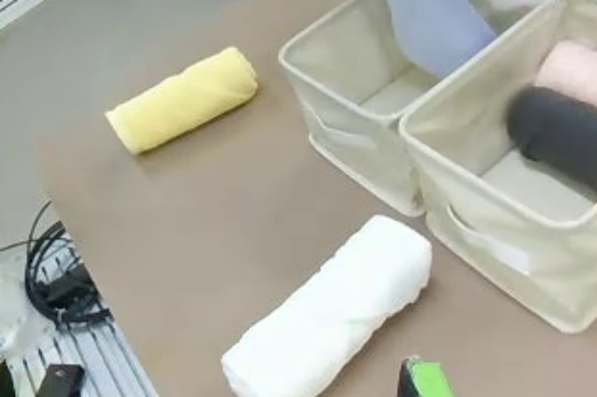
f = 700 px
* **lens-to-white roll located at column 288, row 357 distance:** 59.3 centimetres
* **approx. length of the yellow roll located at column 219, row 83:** 21.4 centimetres
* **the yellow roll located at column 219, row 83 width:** 7.9 centimetres
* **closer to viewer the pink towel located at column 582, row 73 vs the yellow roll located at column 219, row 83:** the pink towel
